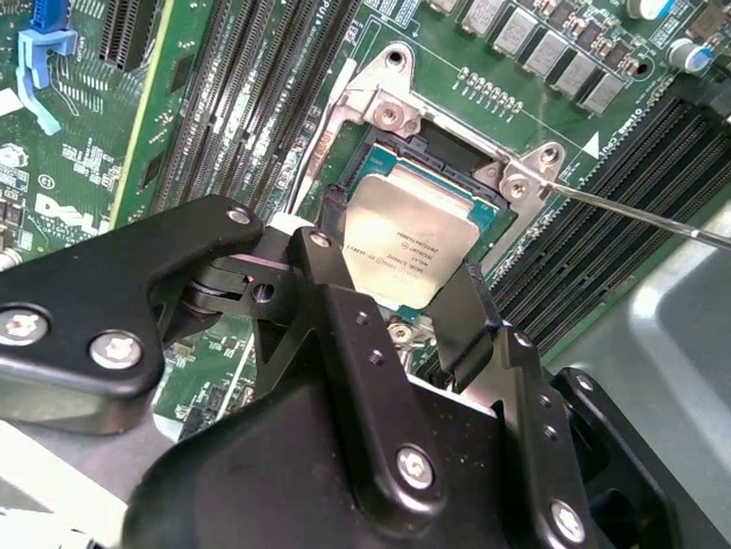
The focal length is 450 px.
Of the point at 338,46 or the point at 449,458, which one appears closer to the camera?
the point at 449,458

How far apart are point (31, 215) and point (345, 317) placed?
13.6 centimetres

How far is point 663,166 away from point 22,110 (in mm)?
196

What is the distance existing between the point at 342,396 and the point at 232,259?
1.83 inches

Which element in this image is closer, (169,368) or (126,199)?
(126,199)

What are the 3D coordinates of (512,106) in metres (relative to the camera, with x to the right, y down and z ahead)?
(0.043, -0.048, 0.132)

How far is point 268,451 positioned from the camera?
2.40 inches

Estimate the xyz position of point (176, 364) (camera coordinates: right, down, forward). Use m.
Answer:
(-0.082, 0.041, 0.196)

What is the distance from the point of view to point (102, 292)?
0.225 ft

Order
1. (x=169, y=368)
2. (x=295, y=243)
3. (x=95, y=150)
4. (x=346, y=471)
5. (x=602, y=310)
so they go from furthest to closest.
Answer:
(x=169, y=368) → (x=602, y=310) → (x=95, y=150) → (x=295, y=243) → (x=346, y=471)

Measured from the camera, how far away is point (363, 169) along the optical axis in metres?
0.139

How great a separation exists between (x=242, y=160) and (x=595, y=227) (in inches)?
4.65

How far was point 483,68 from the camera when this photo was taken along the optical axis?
0.415ft

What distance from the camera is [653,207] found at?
0.481 feet

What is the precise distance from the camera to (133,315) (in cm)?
6.8

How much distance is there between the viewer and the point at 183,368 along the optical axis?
19.8 cm

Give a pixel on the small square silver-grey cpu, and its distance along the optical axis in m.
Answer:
(414,229), 0.145 m

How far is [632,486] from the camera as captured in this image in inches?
3.77
